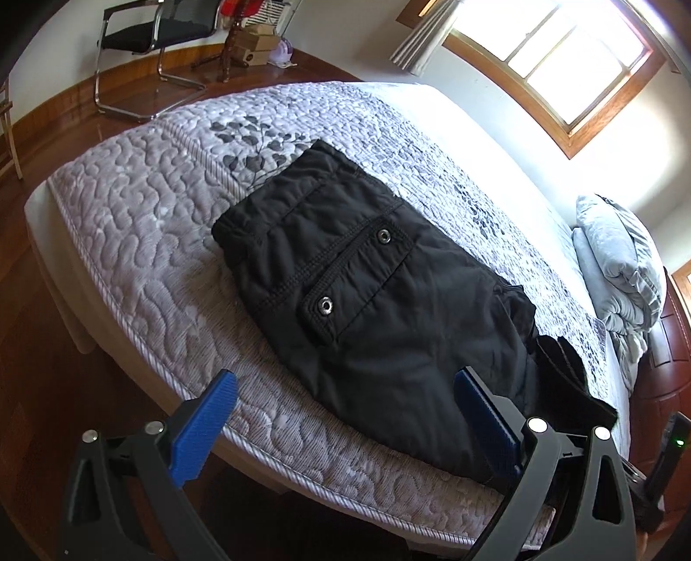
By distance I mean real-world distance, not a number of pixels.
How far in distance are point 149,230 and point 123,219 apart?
31 millimetres

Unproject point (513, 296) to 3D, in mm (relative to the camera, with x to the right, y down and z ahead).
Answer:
(199, 18, 268)

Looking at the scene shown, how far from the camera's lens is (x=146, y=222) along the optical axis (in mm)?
167

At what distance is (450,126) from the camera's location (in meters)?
0.800

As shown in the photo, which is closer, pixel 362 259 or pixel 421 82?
pixel 362 259

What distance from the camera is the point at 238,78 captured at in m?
1.239

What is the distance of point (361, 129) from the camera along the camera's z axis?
42.5 centimetres

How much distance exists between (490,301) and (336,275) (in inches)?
6.81

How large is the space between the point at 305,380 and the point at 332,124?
396 millimetres

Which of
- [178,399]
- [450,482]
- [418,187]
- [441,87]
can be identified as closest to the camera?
[178,399]

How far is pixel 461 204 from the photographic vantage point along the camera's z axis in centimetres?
45.4

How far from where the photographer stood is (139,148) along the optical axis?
0.619 ft

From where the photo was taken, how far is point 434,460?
16.0 centimetres

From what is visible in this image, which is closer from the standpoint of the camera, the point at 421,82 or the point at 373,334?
the point at 373,334

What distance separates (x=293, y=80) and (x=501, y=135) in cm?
155.5

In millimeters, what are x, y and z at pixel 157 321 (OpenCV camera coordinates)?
(-128, 27, 145)

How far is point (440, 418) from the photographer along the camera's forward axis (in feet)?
0.582
